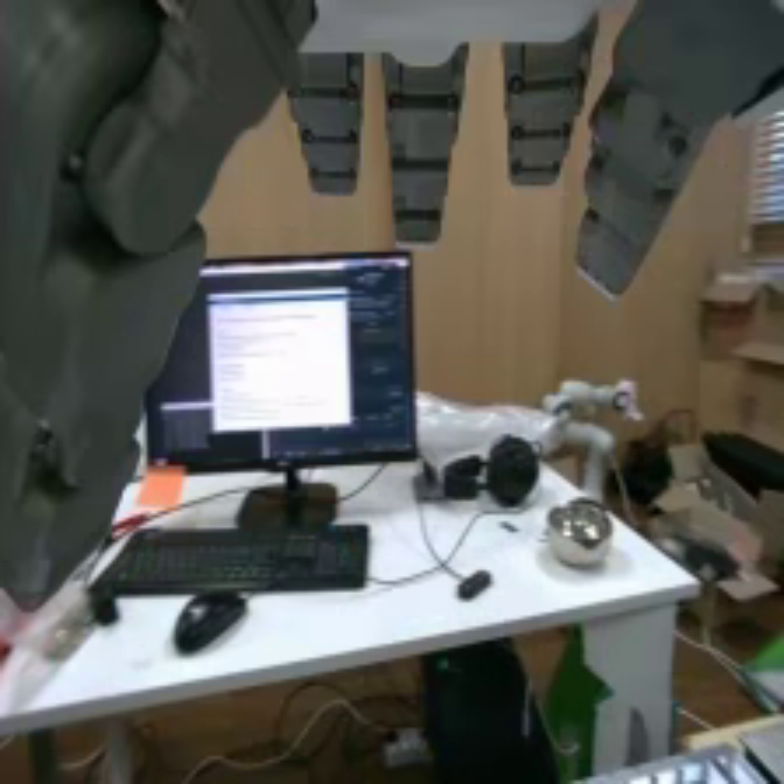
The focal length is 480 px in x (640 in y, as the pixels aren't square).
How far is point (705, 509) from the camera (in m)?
2.085
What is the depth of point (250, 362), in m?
0.968
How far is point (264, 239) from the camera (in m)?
2.525
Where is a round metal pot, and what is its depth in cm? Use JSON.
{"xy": [579, 533], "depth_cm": 80.8}
